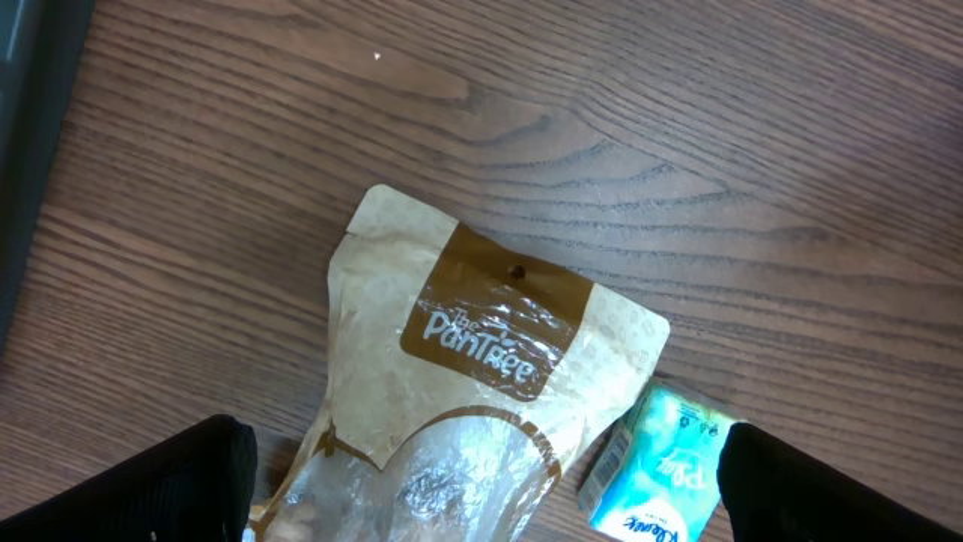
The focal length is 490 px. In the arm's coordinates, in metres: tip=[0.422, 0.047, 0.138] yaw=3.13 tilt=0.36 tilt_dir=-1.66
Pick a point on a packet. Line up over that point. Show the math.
Packet: at (492, 356)
Spot straight below the gripper: (472, 322)
Gap right in the image ~ 0.009 m
Gap up in the image ~ -0.016 m
Image right, in the arm's axes = (cos(yaw), sin(yaw)) = (cos(3.13), sin(3.13)) = (-1.000, 0.012)
Image up, in the arm's axes = (-sin(yaw), cos(yaw)) = (-0.012, -1.000)
Move = gap right * image right + gap up * image up = 0.009 * (-1.000, 0.012) + (-0.016) * (-0.012, -1.000) = (-0.009, 0.016) m
Goal = tip + move = (0.422, 0.047) + (-0.009, 0.016) = (0.413, 0.063) m
Length of the move = sqrt((-0.009)**2 + 0.016**2) = 0.018 m
Lined up before the move (within 0.02 m)? 0.018 < 0.02, so yes
